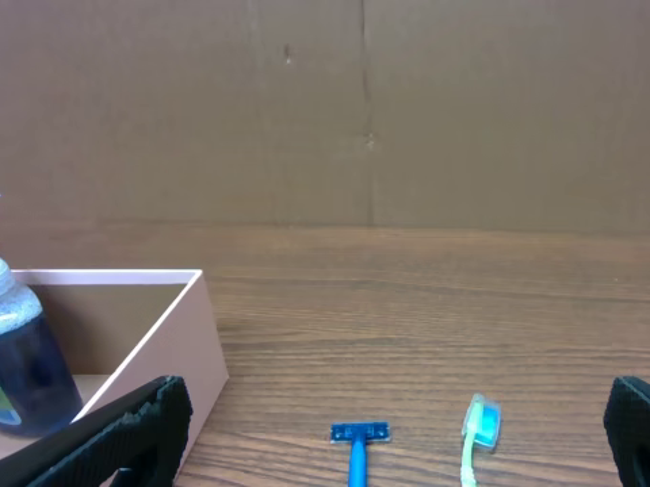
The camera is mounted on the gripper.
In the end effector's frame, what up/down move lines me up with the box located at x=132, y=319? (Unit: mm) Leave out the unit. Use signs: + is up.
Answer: -125
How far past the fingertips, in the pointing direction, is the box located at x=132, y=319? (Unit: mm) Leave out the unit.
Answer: 210
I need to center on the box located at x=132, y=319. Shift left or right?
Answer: left
